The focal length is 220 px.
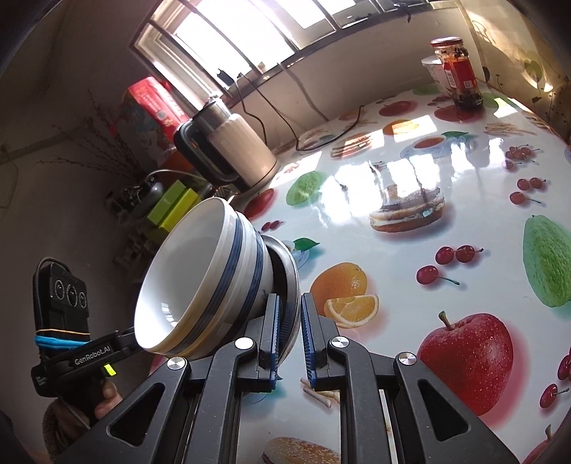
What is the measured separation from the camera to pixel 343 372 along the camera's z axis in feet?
0.210

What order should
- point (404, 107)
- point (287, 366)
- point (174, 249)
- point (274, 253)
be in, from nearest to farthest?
point (274, 253)
point (174, 249)
point (287, 366)
point (404, 107)

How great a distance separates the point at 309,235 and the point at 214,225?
163mm

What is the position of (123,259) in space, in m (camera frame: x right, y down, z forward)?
(-0.826, 0.085, 0.899)

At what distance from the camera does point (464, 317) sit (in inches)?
4.71

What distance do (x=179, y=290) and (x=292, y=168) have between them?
38.7 cm

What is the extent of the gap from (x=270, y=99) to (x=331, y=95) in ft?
0.620

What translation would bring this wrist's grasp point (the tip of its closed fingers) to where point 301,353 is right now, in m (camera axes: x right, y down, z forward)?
(0.015, 0.070, 0.064)

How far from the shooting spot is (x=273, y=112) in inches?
24.17

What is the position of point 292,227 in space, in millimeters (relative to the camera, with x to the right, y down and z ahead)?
(11, -23, 332)

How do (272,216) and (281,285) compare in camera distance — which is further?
(272,216)

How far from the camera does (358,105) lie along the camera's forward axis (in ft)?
1.676

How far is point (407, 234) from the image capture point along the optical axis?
0.200m

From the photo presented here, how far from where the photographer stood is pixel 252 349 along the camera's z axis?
0.074 m

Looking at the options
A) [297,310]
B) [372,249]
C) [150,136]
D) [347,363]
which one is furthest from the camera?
[150,136]

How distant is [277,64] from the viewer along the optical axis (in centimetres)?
48.2

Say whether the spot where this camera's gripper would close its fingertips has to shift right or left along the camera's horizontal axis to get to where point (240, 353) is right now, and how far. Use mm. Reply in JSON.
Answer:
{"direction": "left", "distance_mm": 17}

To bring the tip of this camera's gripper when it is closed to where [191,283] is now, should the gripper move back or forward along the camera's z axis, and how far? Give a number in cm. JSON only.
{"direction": "forward", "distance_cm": 3.0}

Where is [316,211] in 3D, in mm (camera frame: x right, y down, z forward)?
(45, -46, 319)

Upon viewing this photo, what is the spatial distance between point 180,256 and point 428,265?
21.5cm

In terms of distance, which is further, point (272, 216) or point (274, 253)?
point (272, 216)

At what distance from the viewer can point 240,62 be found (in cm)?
51.3

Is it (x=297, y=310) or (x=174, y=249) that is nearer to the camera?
(x=297, y=310)

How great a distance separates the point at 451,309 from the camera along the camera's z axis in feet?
0.429

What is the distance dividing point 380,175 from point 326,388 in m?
0.286

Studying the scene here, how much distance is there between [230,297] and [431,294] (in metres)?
0.157

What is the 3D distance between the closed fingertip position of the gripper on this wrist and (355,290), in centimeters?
10.0
